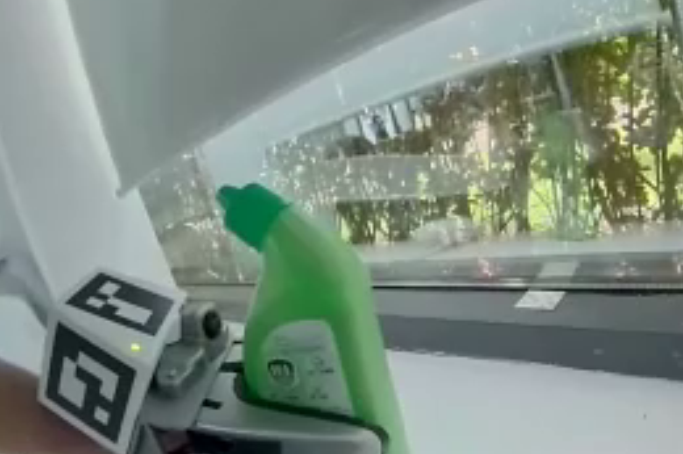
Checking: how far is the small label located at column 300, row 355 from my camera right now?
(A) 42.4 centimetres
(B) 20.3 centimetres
B
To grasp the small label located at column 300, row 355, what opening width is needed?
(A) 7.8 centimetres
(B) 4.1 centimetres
B
